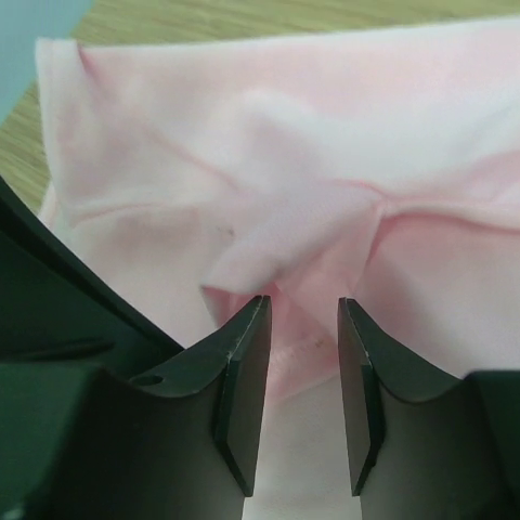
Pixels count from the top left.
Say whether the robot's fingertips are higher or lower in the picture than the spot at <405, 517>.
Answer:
Higher.
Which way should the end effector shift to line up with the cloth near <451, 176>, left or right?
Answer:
Right.
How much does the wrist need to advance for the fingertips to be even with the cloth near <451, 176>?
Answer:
6.2 cm.
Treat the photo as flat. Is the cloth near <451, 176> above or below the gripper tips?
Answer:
Above.
